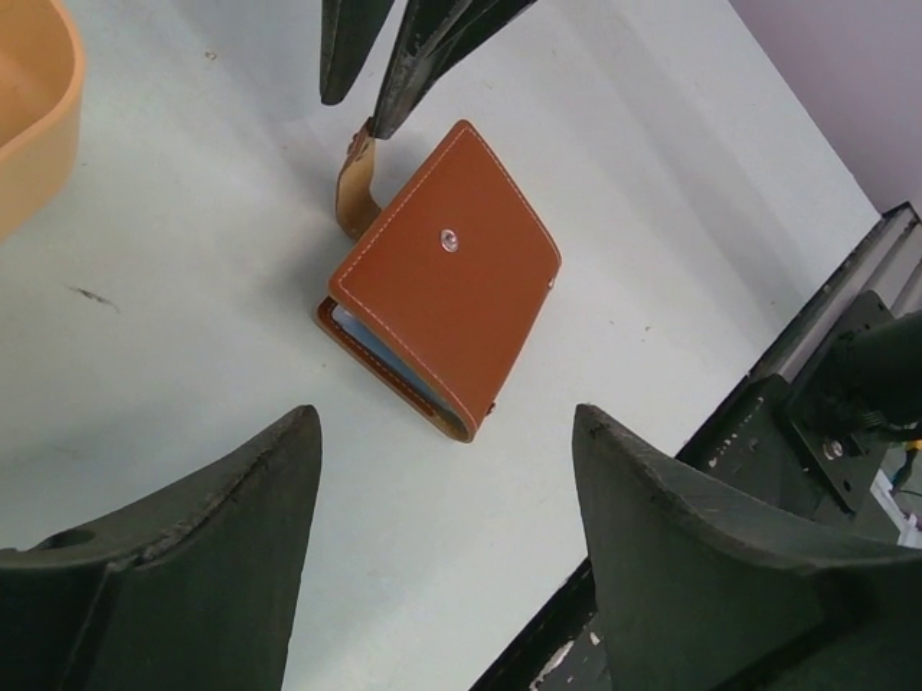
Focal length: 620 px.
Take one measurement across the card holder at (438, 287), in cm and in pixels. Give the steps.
Physical size ≈ 8.7 cm
Opposite edges: (341, 221), (535, 316)
Size in the image = sqrt((535 - 341)^2 + (316 - 221)^2) = 216 px
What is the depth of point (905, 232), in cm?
56.8
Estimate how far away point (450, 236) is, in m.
0.231
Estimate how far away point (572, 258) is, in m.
0.310
